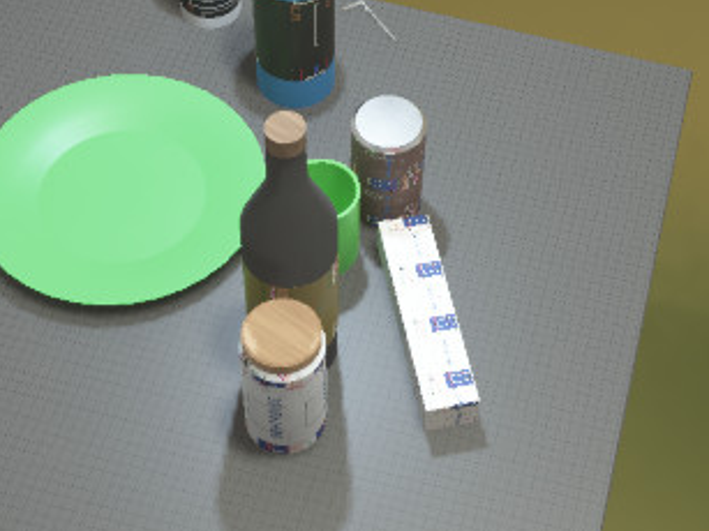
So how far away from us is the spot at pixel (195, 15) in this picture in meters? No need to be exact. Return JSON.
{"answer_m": 1.5}

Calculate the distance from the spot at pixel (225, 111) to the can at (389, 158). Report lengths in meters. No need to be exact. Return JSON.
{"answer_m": 0.2}

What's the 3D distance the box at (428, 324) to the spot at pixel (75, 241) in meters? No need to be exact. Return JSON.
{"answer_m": 0.3}

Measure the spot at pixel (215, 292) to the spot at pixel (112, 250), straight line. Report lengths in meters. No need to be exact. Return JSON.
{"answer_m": 0.1}

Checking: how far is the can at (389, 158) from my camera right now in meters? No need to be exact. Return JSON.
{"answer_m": 1.3}

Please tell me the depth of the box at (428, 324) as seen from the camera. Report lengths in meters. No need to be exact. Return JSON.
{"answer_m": 1.3}

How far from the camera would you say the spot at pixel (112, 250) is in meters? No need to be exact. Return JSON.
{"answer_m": 1.4}

